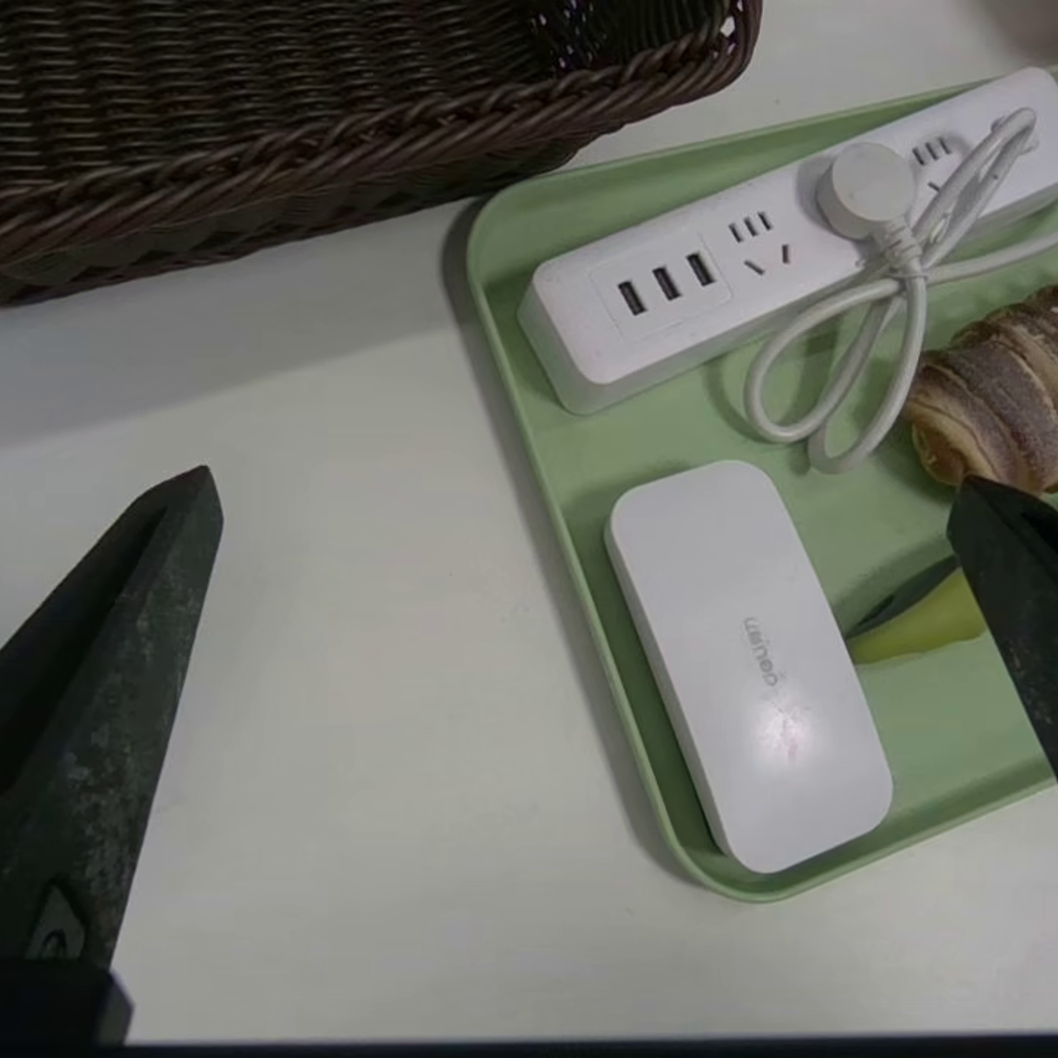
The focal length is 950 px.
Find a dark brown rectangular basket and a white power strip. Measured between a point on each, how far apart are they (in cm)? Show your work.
Dark brown rectangular basket: at (9, 152), depth: about 32.5 cm
White power strip: at (675, 288), depth: about 32.8 cm
Offset in the image plane: about 23.5 cm
Depth offset = 32.8 - 32.5 = 0.3 cm
Straight-line distance = sqrt(offset in the image plane^2 + depth offset^2) = sqrt(23.5^2 + 0.3^2) = 23.5 cm
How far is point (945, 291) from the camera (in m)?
0.377
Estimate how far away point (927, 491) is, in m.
0.357
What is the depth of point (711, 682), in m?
0.298
